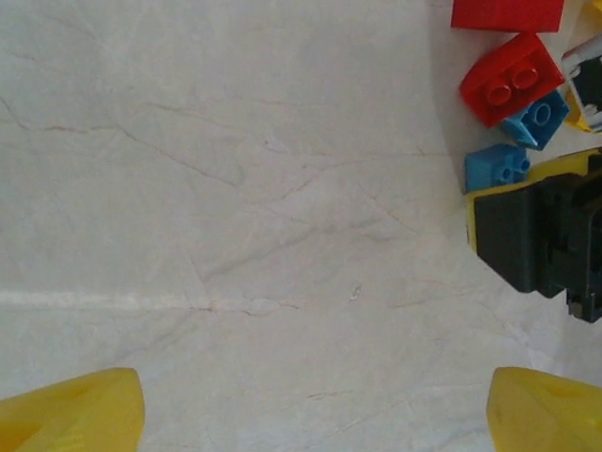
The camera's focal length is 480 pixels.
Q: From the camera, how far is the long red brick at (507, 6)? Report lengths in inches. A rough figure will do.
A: 9 inches.
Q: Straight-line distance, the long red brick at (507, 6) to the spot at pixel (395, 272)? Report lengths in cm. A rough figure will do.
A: 16 centimetres.
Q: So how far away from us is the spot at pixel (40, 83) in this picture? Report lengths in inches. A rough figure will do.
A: 7 inches.
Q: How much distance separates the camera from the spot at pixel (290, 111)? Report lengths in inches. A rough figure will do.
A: 9 inches.
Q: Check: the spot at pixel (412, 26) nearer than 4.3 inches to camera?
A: Nope.
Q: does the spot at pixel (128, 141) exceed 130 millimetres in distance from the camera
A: Yep.
